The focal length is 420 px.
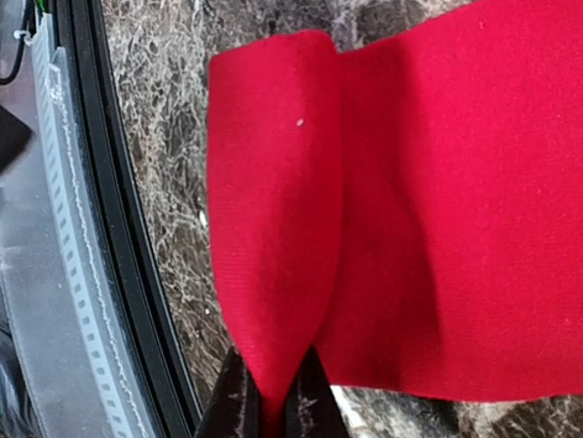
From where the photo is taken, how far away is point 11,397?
71.3cm

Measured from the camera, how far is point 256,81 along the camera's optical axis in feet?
0.254

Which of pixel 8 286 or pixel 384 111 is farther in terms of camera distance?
pixel 8 286

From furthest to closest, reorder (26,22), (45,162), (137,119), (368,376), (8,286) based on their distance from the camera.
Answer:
(8,286) → (26,22) → (45,162) → (137,119) → (368,376)

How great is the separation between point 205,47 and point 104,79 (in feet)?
0.299

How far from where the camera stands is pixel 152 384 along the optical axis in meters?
0.197

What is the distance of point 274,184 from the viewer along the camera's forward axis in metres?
0.075

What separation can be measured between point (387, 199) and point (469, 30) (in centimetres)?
3.9

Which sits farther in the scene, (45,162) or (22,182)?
(22,182)

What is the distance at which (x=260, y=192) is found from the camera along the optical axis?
7.6 cm

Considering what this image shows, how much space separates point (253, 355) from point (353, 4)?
8.2 cm

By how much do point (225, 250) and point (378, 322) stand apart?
38 mm

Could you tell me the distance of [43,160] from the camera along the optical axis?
0.273 m

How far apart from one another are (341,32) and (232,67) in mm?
33

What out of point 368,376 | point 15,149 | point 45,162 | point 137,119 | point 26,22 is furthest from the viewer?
point 26,22

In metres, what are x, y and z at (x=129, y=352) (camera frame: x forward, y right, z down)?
(0.206, -0.086, 0.071)

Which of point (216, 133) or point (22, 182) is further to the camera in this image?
point (22, 182)

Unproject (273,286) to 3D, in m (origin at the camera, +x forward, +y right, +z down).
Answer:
(0.074, -0.003, 0.012)

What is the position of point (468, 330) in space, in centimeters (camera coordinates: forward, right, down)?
(7.8, 3.6, 2.2)

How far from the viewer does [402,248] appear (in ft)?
0.289

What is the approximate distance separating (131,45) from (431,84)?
145mm

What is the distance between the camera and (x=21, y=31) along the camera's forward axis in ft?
0.979

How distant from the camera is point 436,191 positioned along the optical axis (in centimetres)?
8.1
